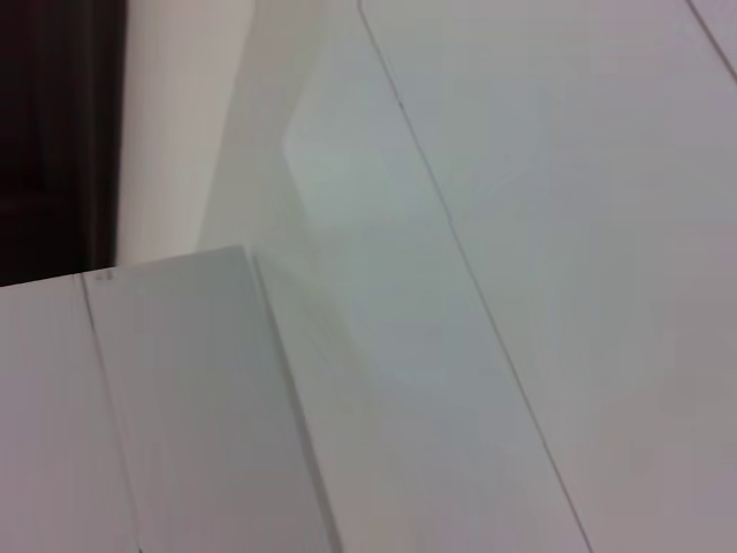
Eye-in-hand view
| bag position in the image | No bag in this image. |
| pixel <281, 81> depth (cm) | 124 |
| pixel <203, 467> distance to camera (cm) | 141 |
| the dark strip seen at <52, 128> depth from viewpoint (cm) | 358 |
